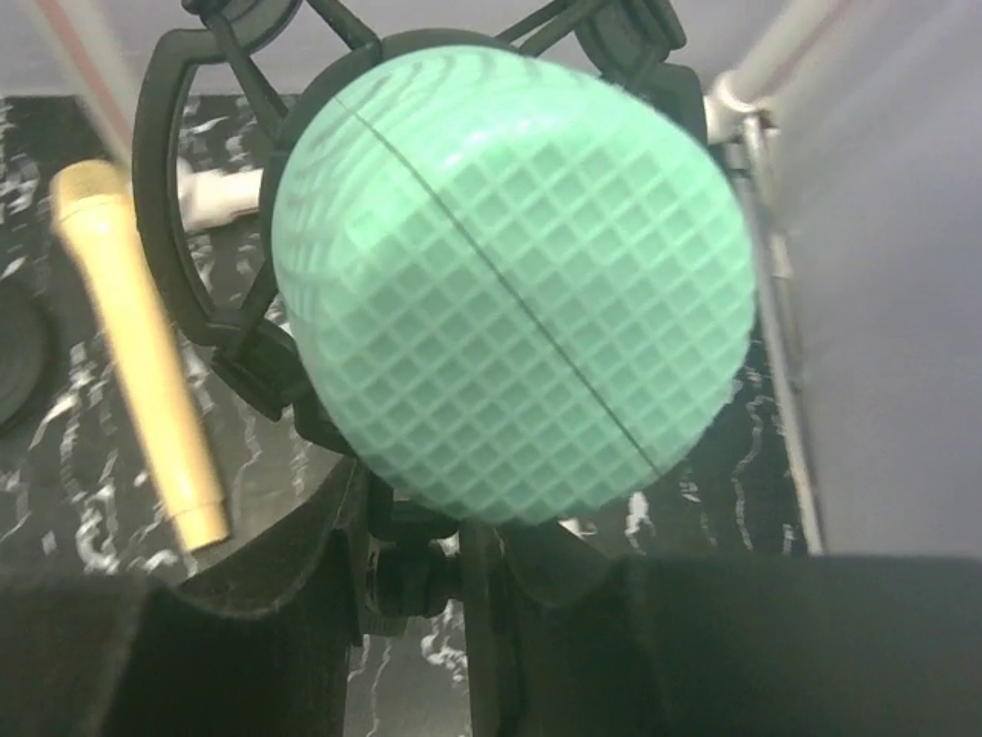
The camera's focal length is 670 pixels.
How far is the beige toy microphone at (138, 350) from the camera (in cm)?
38.2
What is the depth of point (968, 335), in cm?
34.8
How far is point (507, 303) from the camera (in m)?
0.08
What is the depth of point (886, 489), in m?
0.40
